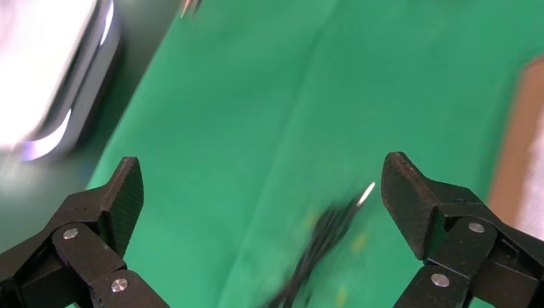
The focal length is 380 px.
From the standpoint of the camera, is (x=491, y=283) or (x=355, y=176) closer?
(x=491, y=283)

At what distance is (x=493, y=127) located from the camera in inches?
17.70

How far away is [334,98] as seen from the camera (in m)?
0.414

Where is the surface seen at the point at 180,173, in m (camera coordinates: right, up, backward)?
(-0.091, -0.020, -0.374)

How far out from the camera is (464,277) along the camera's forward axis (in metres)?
0.086

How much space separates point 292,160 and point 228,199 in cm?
7.7

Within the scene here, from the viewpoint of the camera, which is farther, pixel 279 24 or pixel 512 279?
pixel 279 24

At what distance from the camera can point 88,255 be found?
88 mm

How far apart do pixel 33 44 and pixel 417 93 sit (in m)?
0.407

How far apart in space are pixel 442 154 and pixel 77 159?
39.4 cm

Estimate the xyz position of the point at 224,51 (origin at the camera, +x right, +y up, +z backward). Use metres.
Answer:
(-0.050, 0.108, -0.395)

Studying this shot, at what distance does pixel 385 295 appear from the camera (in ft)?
1.324

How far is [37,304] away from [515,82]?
515 millimetres

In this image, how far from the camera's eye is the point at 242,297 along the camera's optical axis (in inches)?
14.76

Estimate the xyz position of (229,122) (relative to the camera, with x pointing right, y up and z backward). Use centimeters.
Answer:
(-4.5, 3.3, -38.9)

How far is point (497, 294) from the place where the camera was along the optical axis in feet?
0.341

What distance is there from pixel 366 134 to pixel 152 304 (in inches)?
14.51

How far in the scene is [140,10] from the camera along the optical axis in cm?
39.8

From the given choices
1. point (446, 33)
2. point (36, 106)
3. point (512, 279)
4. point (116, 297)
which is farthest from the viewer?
point (446, 33)

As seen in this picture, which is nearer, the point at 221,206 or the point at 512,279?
the point at 512,279

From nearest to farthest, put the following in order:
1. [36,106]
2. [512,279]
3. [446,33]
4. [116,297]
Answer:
[116,297] < [512,279] < [36,106] < [446,33]

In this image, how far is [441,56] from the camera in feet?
1.461

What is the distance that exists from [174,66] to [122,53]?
0.216 ft
